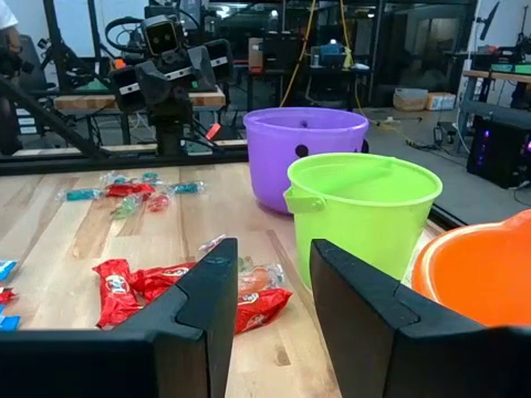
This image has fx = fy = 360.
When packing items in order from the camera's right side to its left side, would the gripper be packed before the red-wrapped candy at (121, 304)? yes
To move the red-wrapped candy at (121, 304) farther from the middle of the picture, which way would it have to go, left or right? left
